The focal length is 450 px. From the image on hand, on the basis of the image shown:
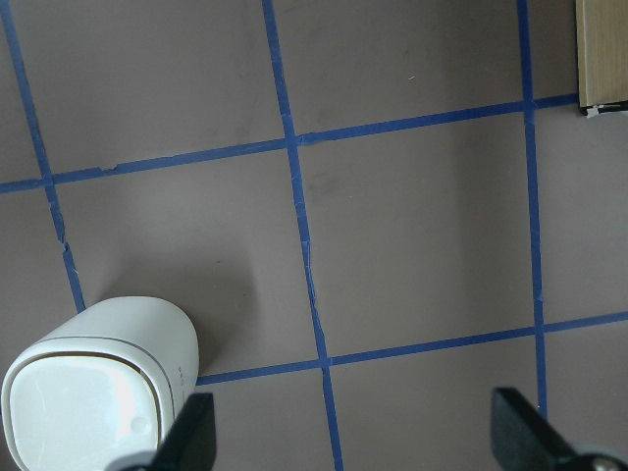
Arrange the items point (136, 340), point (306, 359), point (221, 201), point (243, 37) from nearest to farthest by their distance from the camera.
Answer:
point (136, 340), point (243, 37), point (221, 201), point (306, 359)

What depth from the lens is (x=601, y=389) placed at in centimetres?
51.4

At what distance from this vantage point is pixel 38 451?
0.358m

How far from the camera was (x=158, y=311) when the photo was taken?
44.4 centimetres

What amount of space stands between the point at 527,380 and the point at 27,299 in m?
0.546

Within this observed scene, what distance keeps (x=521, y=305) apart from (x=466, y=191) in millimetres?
141

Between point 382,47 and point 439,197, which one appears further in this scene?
point 439,197

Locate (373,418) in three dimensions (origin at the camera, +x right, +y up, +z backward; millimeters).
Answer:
(60, -210, -512)

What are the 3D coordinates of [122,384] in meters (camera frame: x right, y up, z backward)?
(-0.151, -0.116, -0.347)

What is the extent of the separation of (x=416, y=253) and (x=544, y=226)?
0.136m

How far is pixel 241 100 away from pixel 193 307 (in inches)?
8.60

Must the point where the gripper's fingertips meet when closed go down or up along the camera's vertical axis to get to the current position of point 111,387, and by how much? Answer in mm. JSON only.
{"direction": "down", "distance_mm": 59}

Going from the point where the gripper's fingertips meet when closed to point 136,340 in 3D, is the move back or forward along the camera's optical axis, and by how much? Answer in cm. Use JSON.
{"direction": "forward", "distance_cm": 21.1}

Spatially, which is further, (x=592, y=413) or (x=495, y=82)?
(x=592, y=413)

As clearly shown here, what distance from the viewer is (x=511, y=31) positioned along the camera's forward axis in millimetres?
432

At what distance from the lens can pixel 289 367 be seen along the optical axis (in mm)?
496

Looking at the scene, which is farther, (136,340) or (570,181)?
(570,181)

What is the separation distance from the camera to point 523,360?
1.651ft

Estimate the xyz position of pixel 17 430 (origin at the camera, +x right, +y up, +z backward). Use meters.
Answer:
(-0.238, -0.155, -0.353)

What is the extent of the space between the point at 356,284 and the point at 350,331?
53 millimetres

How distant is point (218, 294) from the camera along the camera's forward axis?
47.7 centimetres

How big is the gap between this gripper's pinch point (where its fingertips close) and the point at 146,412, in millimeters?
255

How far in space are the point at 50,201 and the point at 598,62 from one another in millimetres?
546

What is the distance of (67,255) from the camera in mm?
461

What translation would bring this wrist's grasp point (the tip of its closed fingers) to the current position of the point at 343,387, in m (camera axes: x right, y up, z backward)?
(0.016, -0.112, -0.343)

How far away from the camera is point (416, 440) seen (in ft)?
1.706

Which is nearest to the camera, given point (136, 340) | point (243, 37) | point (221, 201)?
point (136, 340)
